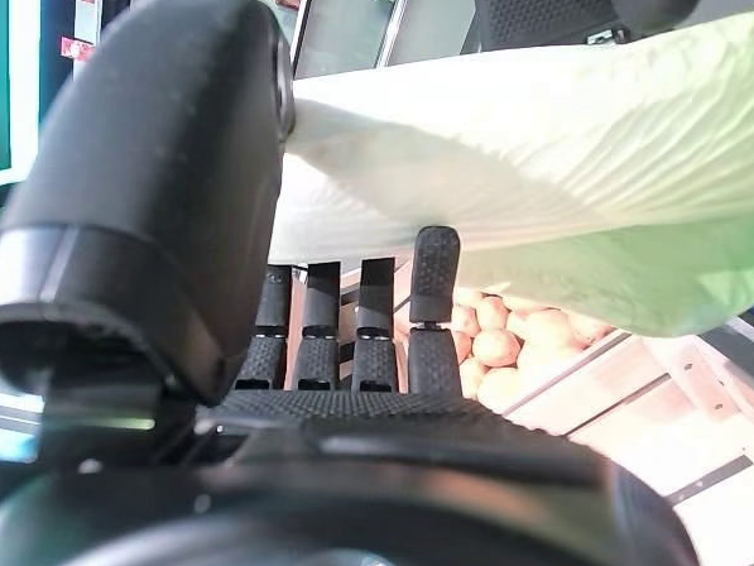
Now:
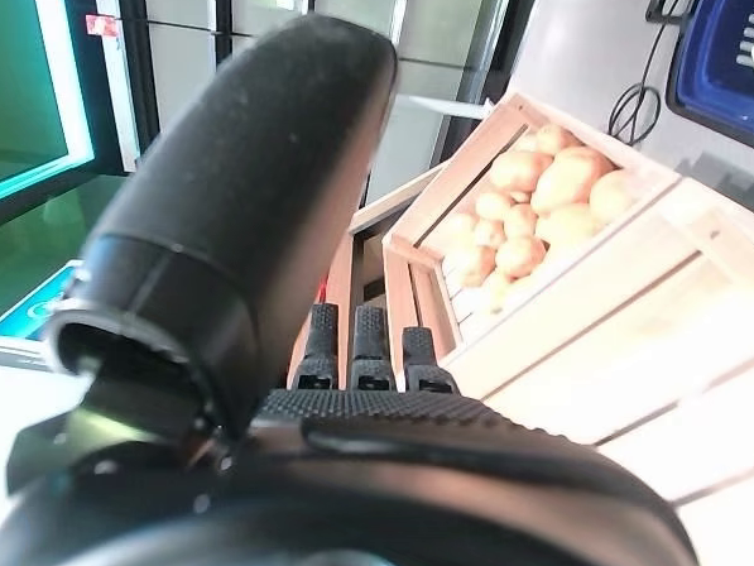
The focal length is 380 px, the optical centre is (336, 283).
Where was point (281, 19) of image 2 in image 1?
hidden
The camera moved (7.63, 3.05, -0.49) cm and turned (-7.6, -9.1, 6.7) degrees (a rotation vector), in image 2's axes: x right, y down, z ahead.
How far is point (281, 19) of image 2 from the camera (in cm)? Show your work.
Match in image 1: hidden, so can't triangulate
Estimated depth ≈ 209.2 cm
